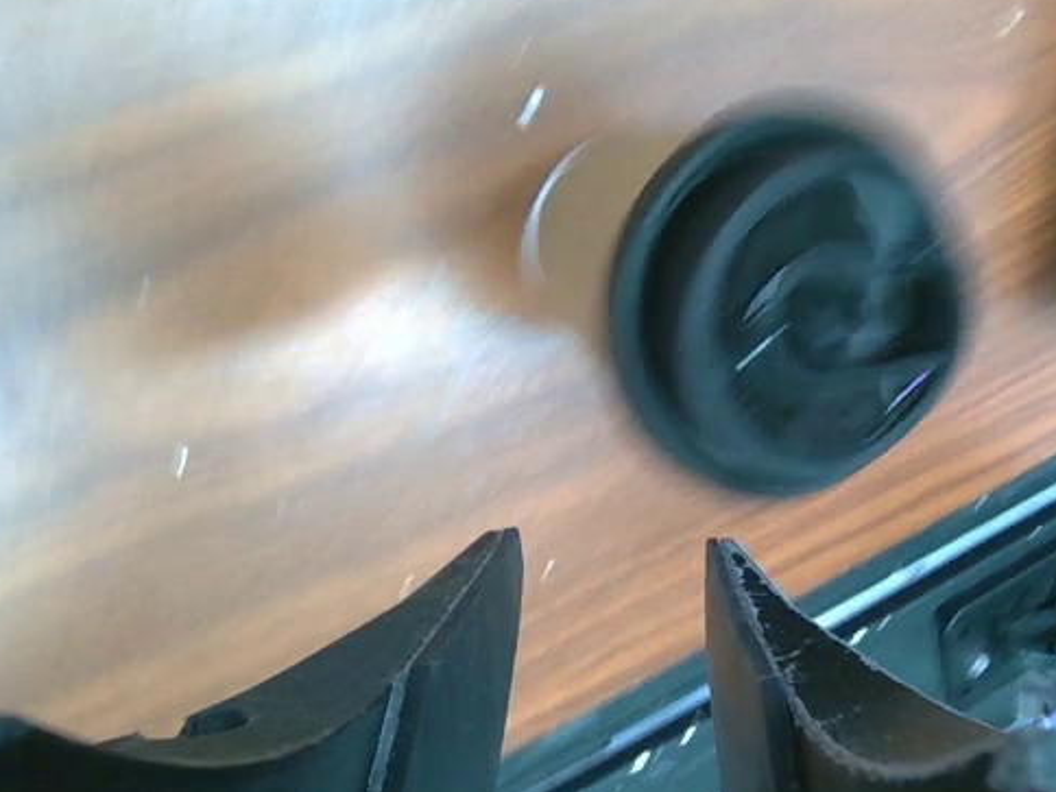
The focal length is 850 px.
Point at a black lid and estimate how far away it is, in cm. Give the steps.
Pixel: (786, 317)
Edges: (651, 433), (908, 175)
Size in the image = √((908 - 651)² + (433 - 175)²) = 364 px
True size ≈ 8.0 cm
Distance from the camera = focal length · true size / size in the image = 850 · 8.0 / 364 = 18.7 cm
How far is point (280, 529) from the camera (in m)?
0.250
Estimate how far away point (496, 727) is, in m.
0.123
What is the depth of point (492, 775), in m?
0.123
